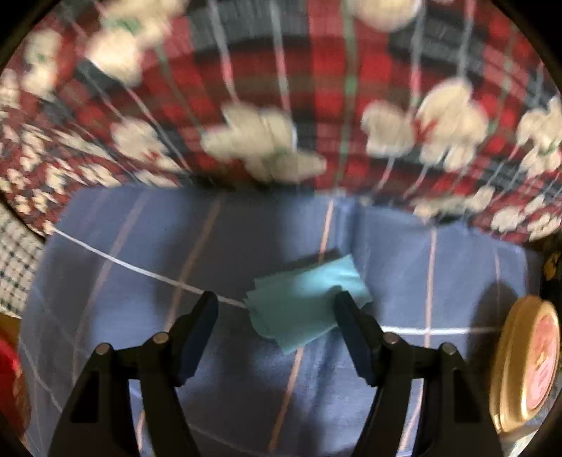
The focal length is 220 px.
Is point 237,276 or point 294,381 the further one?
point 237,276

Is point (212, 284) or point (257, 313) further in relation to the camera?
point (212, 284)

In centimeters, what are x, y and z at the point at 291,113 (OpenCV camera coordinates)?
(0.8, -6.4, 9.5)

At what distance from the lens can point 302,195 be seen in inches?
6.63

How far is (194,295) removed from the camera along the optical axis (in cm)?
13.9

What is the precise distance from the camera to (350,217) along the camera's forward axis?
159mm

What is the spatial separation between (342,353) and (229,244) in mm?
109

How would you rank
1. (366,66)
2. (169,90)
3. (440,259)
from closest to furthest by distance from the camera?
(366,66) → (169,90) → (440,259)

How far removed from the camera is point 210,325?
9.6 centimetres

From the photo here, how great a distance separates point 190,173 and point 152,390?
15.8 centimetres

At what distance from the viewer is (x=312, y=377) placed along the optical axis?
0.108 metres

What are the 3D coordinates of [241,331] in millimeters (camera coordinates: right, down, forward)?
(-21, 57, 126)

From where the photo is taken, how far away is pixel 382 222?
0.154m

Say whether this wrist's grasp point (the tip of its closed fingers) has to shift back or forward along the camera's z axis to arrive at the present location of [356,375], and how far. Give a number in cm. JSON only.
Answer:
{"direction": "back", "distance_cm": 2.4}

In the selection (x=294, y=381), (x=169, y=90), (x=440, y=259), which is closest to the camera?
(x=169, y=90)

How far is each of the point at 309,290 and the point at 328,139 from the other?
0.086 metres

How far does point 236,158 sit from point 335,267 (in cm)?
9.6

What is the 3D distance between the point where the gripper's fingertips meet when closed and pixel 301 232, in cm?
5.3

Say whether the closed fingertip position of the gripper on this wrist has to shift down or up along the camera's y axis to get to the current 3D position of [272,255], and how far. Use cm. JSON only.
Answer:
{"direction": "up", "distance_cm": 2.6}

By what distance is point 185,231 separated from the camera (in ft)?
0.544

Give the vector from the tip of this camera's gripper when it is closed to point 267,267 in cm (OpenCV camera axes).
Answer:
(-0.6, -1.8, 1.7)

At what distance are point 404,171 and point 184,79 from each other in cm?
13.8

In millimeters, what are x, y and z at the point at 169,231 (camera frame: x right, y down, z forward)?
(-90, -8, 168)

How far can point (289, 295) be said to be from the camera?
122 mm

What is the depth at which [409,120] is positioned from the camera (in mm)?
80

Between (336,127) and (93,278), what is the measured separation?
23.4 centimetres

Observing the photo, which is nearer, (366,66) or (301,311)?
(366,66)
